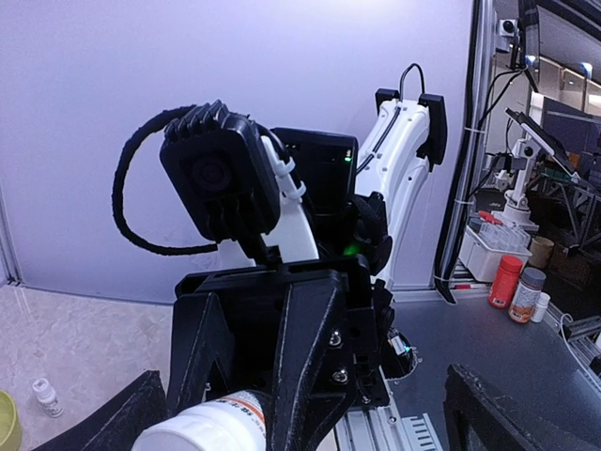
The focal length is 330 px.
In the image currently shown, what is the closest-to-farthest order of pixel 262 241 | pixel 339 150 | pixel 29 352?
pixel 262 241 → pixel 339 150 → pixel 29 352

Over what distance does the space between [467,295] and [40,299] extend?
3.007 ft

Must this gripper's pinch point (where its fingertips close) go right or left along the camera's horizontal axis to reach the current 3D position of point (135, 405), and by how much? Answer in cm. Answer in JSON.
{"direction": "left", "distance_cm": 4.7}

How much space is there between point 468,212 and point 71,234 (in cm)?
83.5

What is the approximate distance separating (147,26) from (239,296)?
1.820 ft

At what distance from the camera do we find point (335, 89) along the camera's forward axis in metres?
0.541

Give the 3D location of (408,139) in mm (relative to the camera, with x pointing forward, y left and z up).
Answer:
(350, -120, 96)

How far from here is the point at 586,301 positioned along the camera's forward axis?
199.1cm

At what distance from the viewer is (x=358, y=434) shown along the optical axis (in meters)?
0.354

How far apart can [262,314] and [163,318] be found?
473 millimetres

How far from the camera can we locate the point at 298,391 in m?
0.096

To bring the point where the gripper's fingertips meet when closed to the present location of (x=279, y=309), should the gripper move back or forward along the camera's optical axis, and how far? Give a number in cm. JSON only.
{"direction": "forward", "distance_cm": 4.9}

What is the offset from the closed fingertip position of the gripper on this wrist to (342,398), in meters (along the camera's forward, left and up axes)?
(0.034, -0.016, -0.023)

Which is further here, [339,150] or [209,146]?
[339,150]

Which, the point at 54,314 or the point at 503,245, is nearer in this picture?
the point at 54,314

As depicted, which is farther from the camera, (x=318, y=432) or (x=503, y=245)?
(x=503, y=245)

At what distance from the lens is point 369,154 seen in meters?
0.329

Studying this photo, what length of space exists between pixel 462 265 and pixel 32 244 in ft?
3.514

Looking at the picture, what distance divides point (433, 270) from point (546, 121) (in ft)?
12.728

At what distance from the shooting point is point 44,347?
411 mm

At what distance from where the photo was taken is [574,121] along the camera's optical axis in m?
2.752

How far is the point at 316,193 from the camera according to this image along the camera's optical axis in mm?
218

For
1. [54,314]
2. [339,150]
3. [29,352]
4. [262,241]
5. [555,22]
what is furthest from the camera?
[555,22]

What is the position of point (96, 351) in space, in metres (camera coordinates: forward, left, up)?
(0.434, 0.328, -0.201)

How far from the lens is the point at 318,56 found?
0.518 metres

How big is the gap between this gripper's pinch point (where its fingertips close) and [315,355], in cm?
1.5

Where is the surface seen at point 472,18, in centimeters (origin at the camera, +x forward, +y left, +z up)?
(49.7, -33.2, 40.3)
